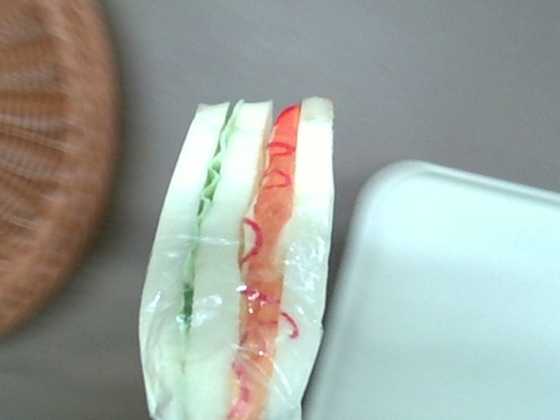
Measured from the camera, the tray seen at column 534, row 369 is 34 centimetres away.
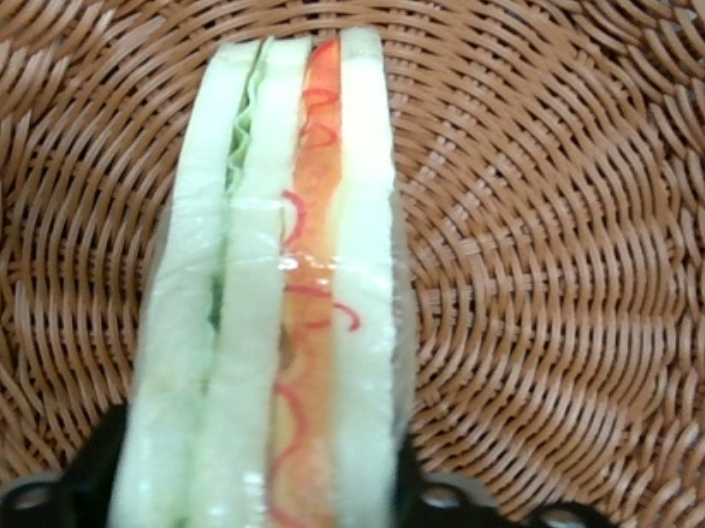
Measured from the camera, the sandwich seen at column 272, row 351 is 13 centimetres away.
